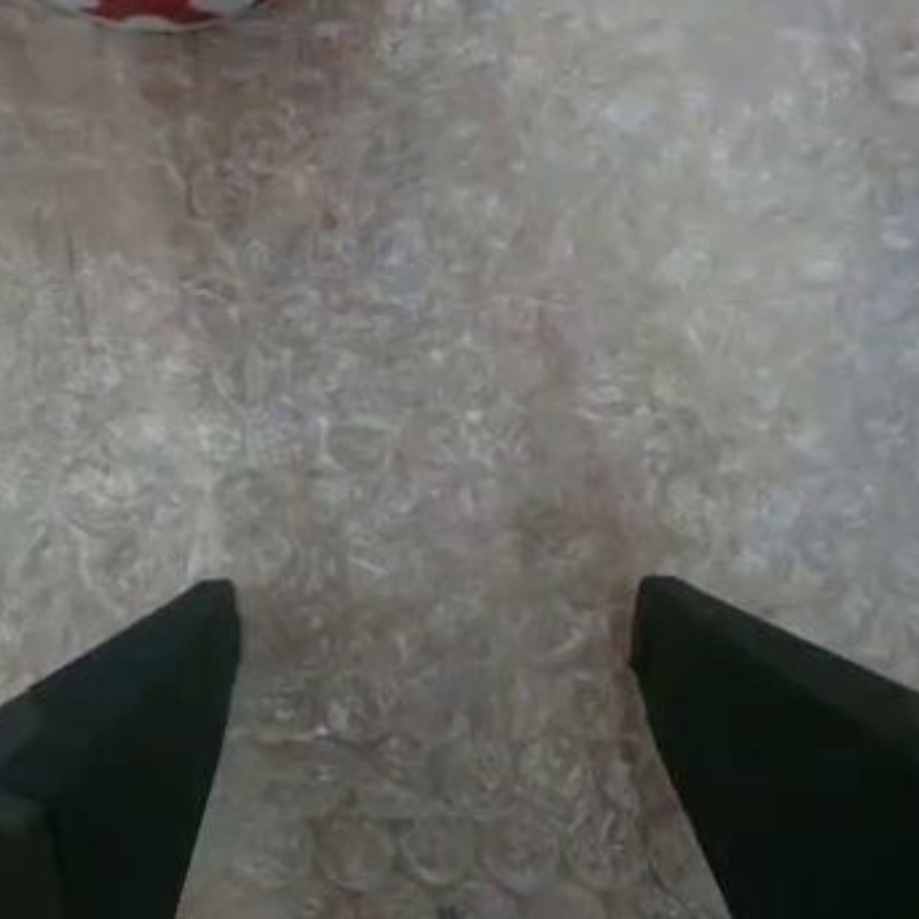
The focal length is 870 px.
forward distance from the fingertips along the gripper's axis to the bubble wrap sheet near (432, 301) ... 2.8 cm.
TCP vertical move in camera frame for the bubble wrap sheet ... Up.
the bubble wrap sheet left/right from fingers ... 0.2 cm to the right.
